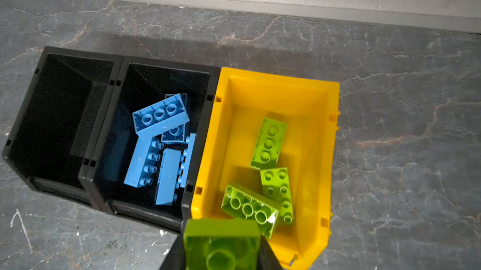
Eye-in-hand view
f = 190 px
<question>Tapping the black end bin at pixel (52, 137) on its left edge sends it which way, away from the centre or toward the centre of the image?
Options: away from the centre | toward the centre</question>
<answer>toward the centre</answer>
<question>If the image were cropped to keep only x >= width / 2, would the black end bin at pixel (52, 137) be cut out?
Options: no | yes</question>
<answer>yes</answer>
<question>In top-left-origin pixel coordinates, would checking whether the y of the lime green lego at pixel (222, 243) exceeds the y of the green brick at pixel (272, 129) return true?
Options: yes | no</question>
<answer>yes</answer>
